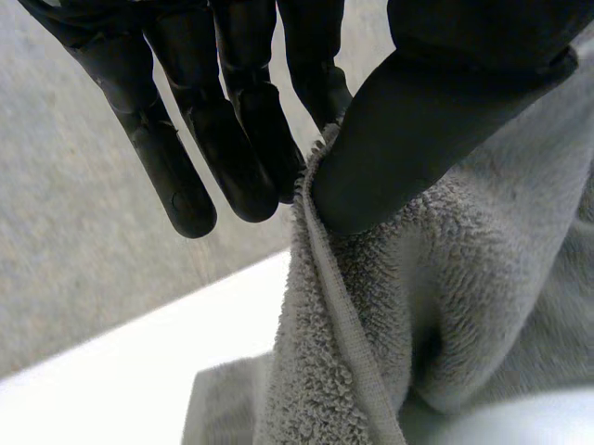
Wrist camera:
Prompt: Given the point at [270, 231] and the point at [154, 356], return the one closer to the camera.
a. the point at [270, 231]
b. the point at [154, 356]
Response: b

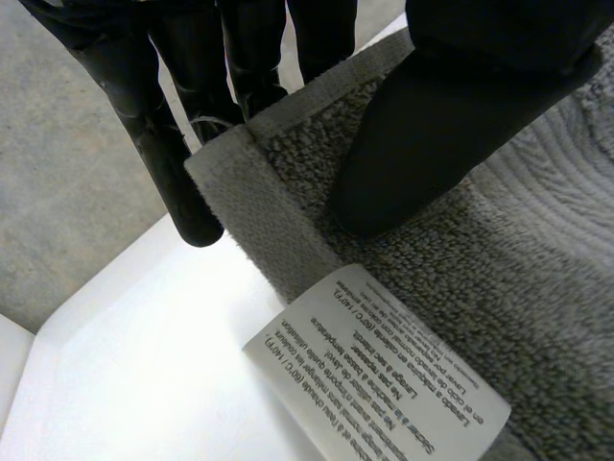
Prompt: Given the point at [86, 377] and the point at [76, 314], return the one closer to the camera.
a. the point at [86, 377]
b. the point at [76, 314]
Response: a

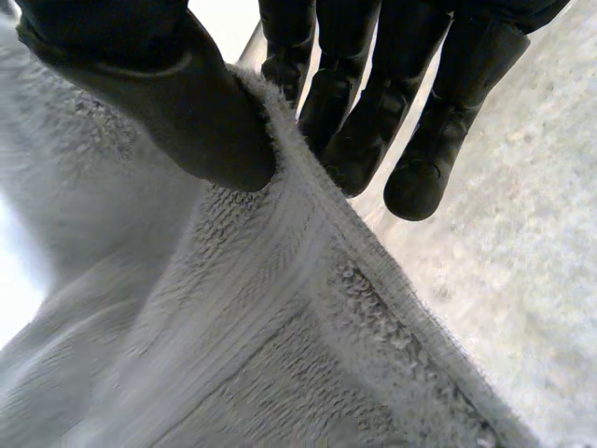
Prompt: Given the point at [422, 241] and the point at [506, 242], return the one closer to the camera.
a. the point at [506, 242]
b. the point at [422, 241]
Response: a

